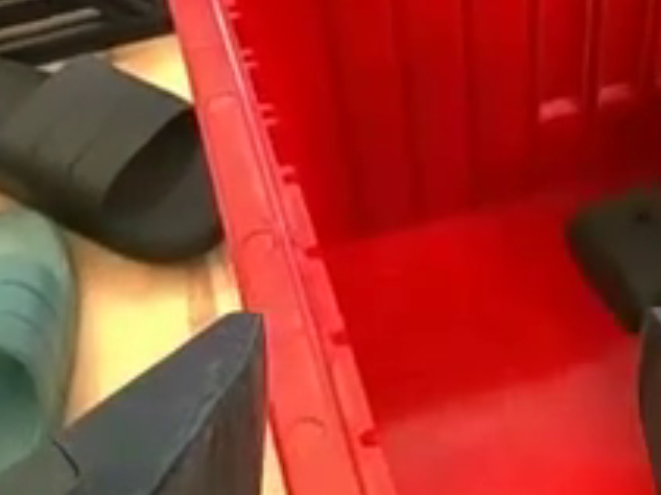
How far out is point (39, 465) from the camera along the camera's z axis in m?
0.074

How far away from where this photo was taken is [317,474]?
0.236 metres

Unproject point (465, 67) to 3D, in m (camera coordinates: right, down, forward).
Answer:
(0.064, -0.085, 0.479)

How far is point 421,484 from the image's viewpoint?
1.501 feet

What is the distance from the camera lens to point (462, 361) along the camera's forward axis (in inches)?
19.44

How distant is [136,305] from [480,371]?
0.182 meters

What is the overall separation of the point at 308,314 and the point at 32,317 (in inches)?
10.19

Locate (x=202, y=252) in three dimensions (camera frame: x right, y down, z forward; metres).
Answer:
(-0.067, 0.002, 0.549)

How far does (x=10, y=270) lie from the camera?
0.517 metres

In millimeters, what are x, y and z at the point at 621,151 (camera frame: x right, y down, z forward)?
(157, -52, 545)

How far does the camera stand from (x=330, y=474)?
0.235 m

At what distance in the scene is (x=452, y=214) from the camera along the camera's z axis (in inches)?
21.52

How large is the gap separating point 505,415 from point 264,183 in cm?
21.5

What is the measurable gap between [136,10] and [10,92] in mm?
99

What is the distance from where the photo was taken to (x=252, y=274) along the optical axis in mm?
288

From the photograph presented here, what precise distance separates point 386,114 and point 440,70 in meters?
0.033

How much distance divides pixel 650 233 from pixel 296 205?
0.815 feet

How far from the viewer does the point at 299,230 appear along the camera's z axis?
30.0 cm
